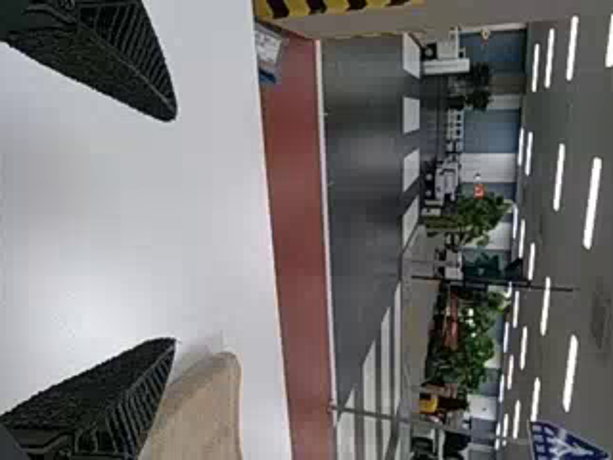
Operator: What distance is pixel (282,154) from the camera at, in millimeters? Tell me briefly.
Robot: The estimated depth of pixel (282,154) from the camera is 2562 millimeters.
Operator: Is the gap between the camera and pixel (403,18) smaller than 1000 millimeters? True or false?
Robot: False
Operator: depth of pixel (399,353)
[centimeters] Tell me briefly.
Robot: Pixel (399,353) appears at a camera distance of 672.9 centimeters.
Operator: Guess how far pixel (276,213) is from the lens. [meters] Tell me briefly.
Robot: Pixel (276,213) appears at a camera distance of 2.549 meters.
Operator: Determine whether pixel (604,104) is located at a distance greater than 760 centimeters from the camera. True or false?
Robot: False
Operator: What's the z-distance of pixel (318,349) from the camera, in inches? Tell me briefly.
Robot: In this image, the depth of pixel (318,349) is roughly 133.8 inches.
